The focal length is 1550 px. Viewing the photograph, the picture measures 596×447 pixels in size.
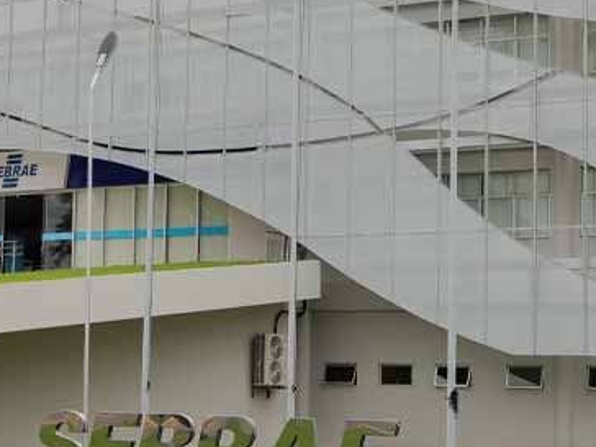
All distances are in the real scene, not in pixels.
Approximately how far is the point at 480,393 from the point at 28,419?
10.5 meters

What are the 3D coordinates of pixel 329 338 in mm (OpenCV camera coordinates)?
(783, 2854, 38939)

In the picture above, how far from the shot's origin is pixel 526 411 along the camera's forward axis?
36135 millimetres

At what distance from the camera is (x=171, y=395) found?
35926 mm

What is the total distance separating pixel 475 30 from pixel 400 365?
27.2ft

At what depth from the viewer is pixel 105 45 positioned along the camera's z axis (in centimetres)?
3330

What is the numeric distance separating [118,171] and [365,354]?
27.8ft

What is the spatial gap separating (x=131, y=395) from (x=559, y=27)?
41.4 ft

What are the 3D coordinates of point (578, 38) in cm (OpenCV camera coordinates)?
(622, -412, 3488)

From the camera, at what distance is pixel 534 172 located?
3523 centimetres

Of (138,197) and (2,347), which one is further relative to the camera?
(138,197)

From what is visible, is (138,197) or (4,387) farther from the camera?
(138,197)

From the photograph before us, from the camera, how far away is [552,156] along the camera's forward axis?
35.3 metres

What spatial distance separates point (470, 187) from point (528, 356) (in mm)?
4082

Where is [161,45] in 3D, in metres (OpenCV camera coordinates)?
(-3.52, -4.59, 39.77)

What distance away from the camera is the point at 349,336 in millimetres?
38684

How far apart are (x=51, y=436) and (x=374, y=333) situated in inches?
596

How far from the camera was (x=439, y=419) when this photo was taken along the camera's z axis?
37.1 m

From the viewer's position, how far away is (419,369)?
37.7 metres

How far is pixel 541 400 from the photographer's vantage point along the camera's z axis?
3605 centimetres
